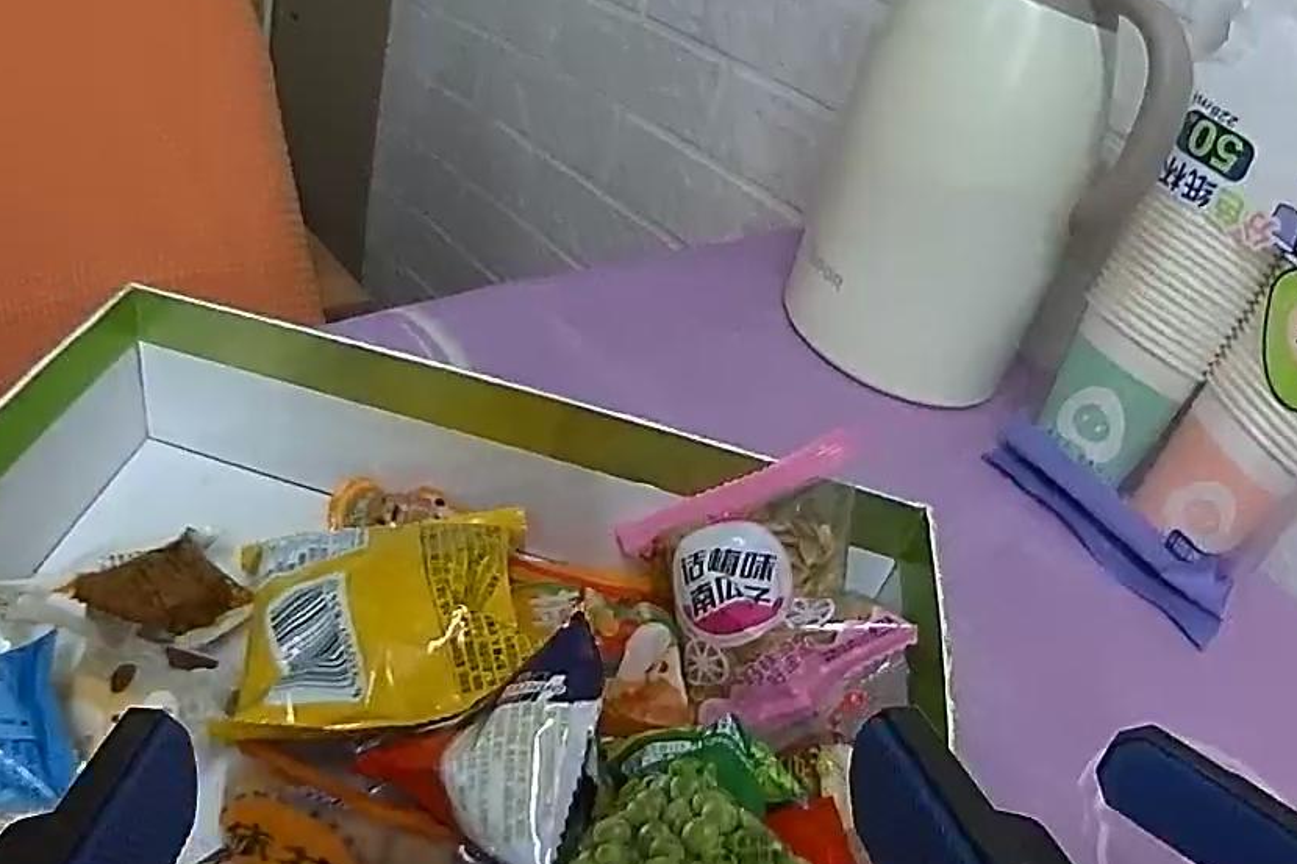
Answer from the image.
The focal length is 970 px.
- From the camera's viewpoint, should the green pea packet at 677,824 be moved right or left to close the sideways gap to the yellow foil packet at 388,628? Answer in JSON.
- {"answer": "left"}
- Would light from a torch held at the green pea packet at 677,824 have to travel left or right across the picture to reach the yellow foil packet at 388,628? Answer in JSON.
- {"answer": "left"}
